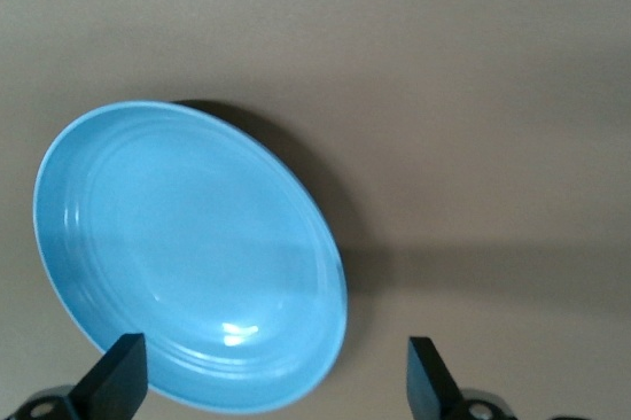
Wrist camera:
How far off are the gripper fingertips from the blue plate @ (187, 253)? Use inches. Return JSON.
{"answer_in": 5.0}

